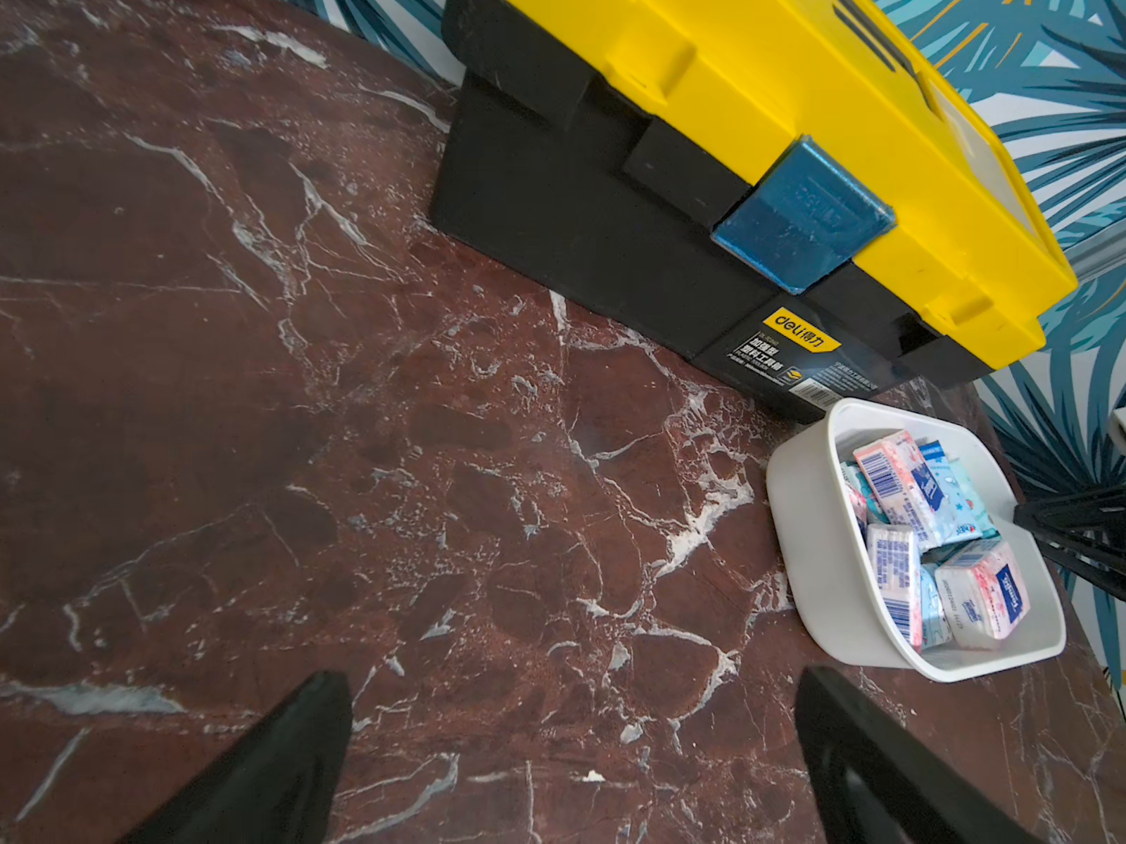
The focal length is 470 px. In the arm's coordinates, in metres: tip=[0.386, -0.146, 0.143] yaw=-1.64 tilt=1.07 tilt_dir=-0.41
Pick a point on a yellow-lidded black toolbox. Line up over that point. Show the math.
Yellow-lidded black toolbox: pixel (740, 145)
Where the gripper would land: (411, 695)
Error right in the image: about 0.072 m
Error up in the image: about 0.194 m
Image right, in the arm's axes = (cos(yaw), sin(yaw)) = (cos(-1.64), sin(-1.64)) = (-0.069, -0.998)
Image up, in the arm's axes = (-sin(yaw), cos(yaw)) = (0.998, -0.069)
Move = error right * image right + error up * image up = 0.072 * (-0.069, -0.998) + 0.194 * (0.998, -0.069) = (0.189, -0.085) m
New position = tip + move = (0.386, -0.146) + (0.189, -0.085) = (0.575, -0.231) m
Length of the move = sqrt(0.189^2 + (-0.085)^2) = 0.207 m
Already lined up (within 0.02 m)? 0.207 >= 0.02, so no
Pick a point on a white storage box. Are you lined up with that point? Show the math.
White storage box: pixel (818, 557)
Where the gripper would land: (411, 695)
Error right in the image: about 0.226 m
Error up in the image: about 0.070 m
Image right, in the arm's axes = (cos(yaw), sin(yaw)) = (cos(-1.64), sin(-1.64)) = (-0.069, -0.998)
Image up, in the arm's axes = (-sin(yaw), cos(yaw)) = (0.998, -0.069)
Move = error right * image right + error up * image up = 0.226 * (-0.069, -0.998) + 0.070 * (0.998, -0.069) = (0.054, -0.230) m
New position = tip + move = (0.386, -0.146) + (0.054, -0.230) = (0.440, -0.376) m
Length of the move = sqrt(0.054^2 + (-0.230)^2) = 0.236 m
Lined up (within 0.02 m)? 0.236 >= 0.02, so no
